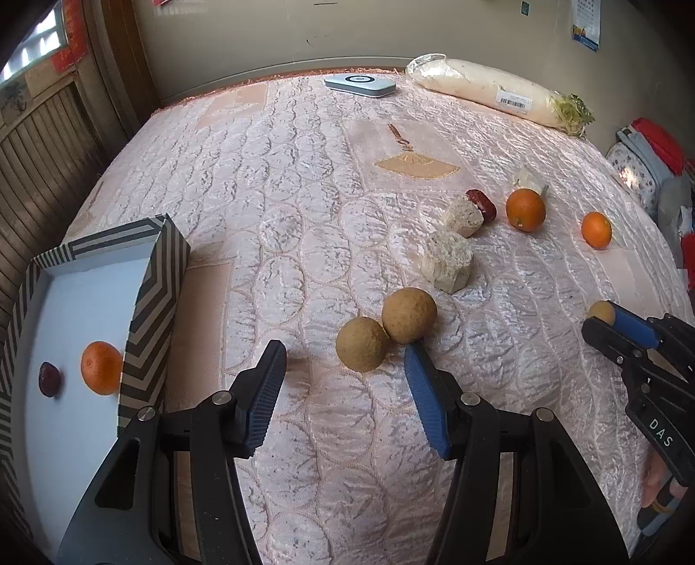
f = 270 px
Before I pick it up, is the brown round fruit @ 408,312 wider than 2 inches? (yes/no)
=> no
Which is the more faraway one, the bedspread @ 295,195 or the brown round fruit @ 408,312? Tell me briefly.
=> The bedspread is further away.
